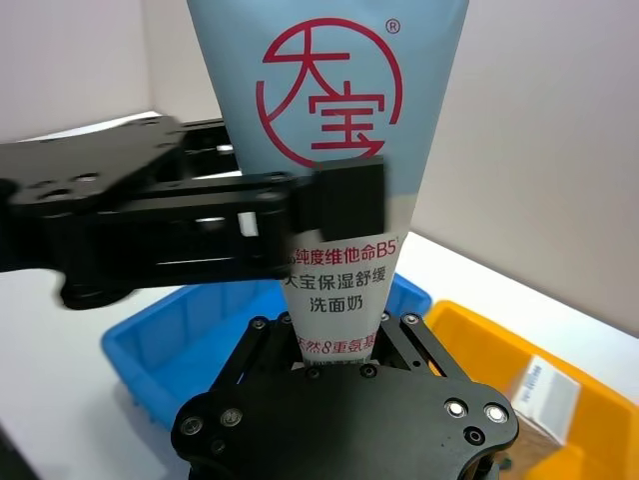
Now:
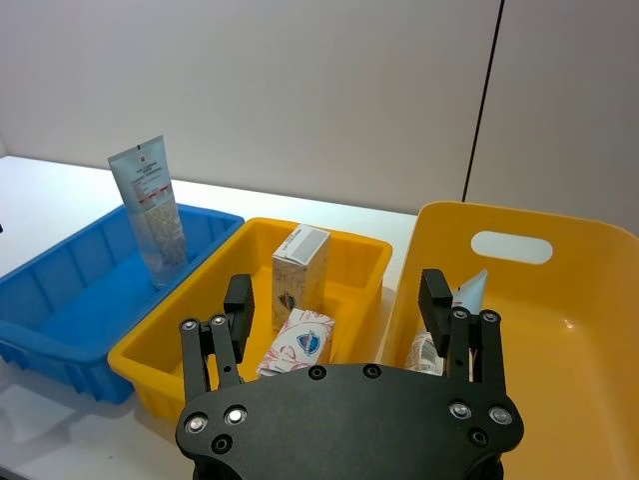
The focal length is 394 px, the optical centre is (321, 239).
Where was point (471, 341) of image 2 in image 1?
on the gripper
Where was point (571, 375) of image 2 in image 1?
out of view
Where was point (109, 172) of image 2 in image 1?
hidden
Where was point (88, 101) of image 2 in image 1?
hidden
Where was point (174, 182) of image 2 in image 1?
hidden
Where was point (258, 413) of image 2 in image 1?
on the gripper
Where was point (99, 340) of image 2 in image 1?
hidden
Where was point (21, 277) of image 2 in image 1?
[170, 308]
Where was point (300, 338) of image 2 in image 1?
out of view
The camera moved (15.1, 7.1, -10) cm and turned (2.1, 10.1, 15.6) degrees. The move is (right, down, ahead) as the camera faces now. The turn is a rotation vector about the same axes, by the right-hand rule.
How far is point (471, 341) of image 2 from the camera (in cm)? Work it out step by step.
In image 1: it moves with the camera, so can't triangulate
Depth by eye ≈ 15.0 cm
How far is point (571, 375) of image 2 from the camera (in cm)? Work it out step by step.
In image 1: out of view, so can't triangulate
Depth by eye ≈ 36.4 cm
